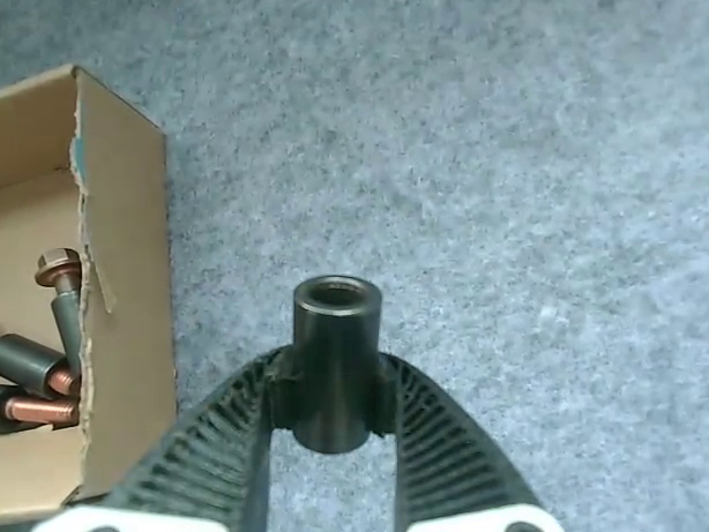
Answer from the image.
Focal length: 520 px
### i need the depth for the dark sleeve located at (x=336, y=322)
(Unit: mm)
100 mm

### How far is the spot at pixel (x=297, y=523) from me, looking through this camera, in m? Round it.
0.18 m

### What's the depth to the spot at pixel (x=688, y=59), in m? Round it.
0.18 m

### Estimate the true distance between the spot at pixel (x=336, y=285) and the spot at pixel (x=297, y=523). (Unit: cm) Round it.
11 cm

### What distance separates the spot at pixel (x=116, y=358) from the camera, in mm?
176 mm

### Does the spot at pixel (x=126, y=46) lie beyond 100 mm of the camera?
yep

